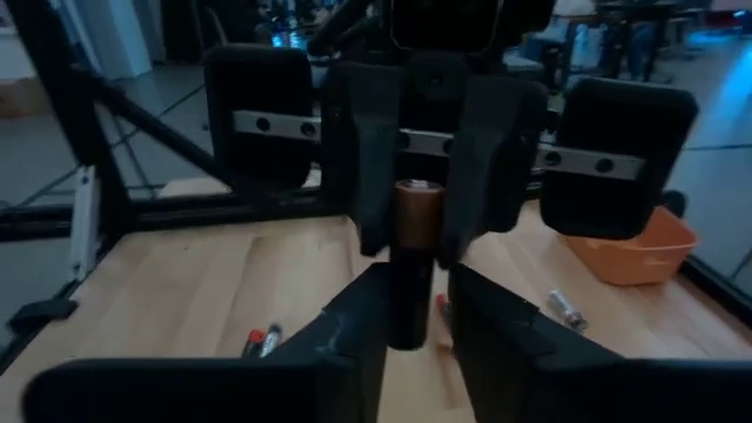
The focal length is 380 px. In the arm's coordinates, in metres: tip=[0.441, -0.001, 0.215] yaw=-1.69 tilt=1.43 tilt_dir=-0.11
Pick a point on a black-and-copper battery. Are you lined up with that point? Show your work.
Black-and-copper battery: at (418, 194)
Spot straight below the gripper: (414, 279)
Offset right in the image ≈ 0.002 m
Offset up in the image ≈ 0.003 m
Image right, in the arm's axes = (cos(yaw), sin(yaw)) = (cos(-1.69), sin(-1.69)) = (-0.119, -0.993)
Image up, in the arm's axes = (-sin(yaw), cos(yaw)) = (0.993, -0.119)
Move = offset right × image right + offset up × image up = 0.002 × (-0.119, -0.993) + 0.003 × (0.993, -0.119) = (0.003, -0.002) m
New position = tip + move = (0.441, -0.001) + (0.003, -0.002) = (0.444, -0.003) m
Length of the move = √(0.003² + (-0.002)²) = 0.004 m
Lined up (within 0.02 m)? 0.004 < 0.02, so yes
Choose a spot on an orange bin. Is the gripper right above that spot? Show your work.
Orange bin: at (640, 260)
Spot straight below the gripper: (414, 279)
Offset right in the image ≈ 0.262 m
Offset up in the image ≈ 0.246 m
Image right, in the arm's axes = (cos(yaw), sin(yaw)) = (cos(-1.69), sin(-1.69)) = (-0.119, -0.993)
Image up, in the arm's axes = (-sin(yaw), cos(yaw)) = (0.993, -0.119)
Move = offset right × image right + offset up × image up = 0.262 × (-0.119, -0.993) + 0.246 × (0.993, -0.119) = (0.213, -0.289) m
New position = tip + move = (0.441, -0.001) + (0.213, -0.289) = (0.654, -0.290) m
Length of the move = √(0.213² + (-0.289)²) = 0.359 m
Lined up (within 0.02 m)? 0.359 ≥ 0.02, so no
